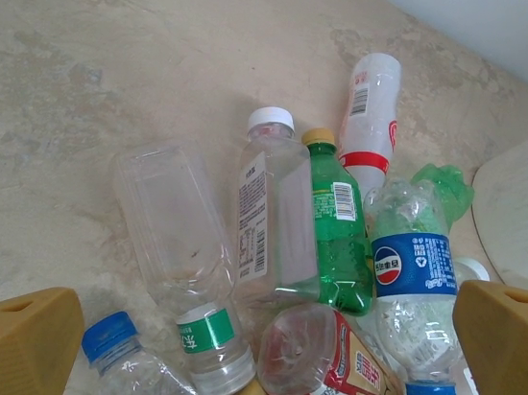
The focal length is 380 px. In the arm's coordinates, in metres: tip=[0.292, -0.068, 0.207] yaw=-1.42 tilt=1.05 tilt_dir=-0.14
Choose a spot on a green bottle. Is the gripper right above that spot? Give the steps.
Green bottle: pixel (347, 279)
Where the gripper would land: (139, 344)
Offset right in the picture ≈ 0.136 m
Offset up in the picture ≈ 0.047 m
Picture right, in the arm's axes = (cos(yaw), sin(yaw)) = (cos(-1.42), sin(-1.42)) = (0.150, -0.989)
Picture up, in the arm's axes = (-sin(yaw), cos(yaw)) = (0.989, 0.150)
Move = offset right × picture right + offset up × picture up = 0.136 × (0.150, -0.989) + 0.047 × (0.989, 0.150) = (0.067, -0.127) m
New position = tip + move = (0.292, -0.068) + (0.067, -0.127) = (0.359, -0.195) m
Distance to move = √(0.067² + (-0.127)²) = 0.144 m
Lined up (within 0.02 m)? 0.144 ≥ 0.02, so no
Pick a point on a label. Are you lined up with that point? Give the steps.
Label: pixel (413, 263)
Where the gripper would land: (139, 344)
Offset right in the picture ≈ 0.162 m
Offset up in the picture ≈ 0.052 m
Picture right, in the arm's axes = (cos(yaw), sin(yaw)) = (cos(-1.42), sin(-1.42)) = (0.150, -0.989)
Picture up, in the arm's axes = (-sin(yaw), cos(yaw)) = (0.989, 0.150)
Move = offset right × picture right + offset up × picture up = 0.162 × (0.150, -0.989) + 0.052 × (0.989, 0.150) = (0.076, -0.152) m
New position = tip + move = (0.292, -0.068) + (0.076, -0.152) = (0.368, -0.220) m
Distance to move = √(0.076² + (-0.152)²) = 0.170 m
Lined up (within 0.02 m)? 0.170 ≥ 0.02, so no
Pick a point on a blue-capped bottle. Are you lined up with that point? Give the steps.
Blue-capped bottle: pixel (404, 217)
Where the gripper would land: (139, 344)
Offset right in the picture ≈ 0.189 m
Offset up in the picture ≈ 0.100 m
Picture right, in the arm's axes = (cos(yaw), sin(yaw)) = (cos(-1.42), sin(-1.42)) = (0.150, -0.989)
Picture up, in the arm's axes = (-sin(yaw), cos(yaw)) = (0.989, 0.150)
Move = offset right × picture right + offset up × picture up = 0.189 × (0.150, -0.989) + 0.100 × (0.989, 0.150) = (0.127, -0.172) m
New position = tip + move = (0.292, -0.068) + (0.127, -0.172) = (0.419, -0.240) m
Distance to move = √(0.127² + (-0.172)²) = 0.214 m
Lined up (within 0.02 m)? 0.214 ≥ 0.02, so no
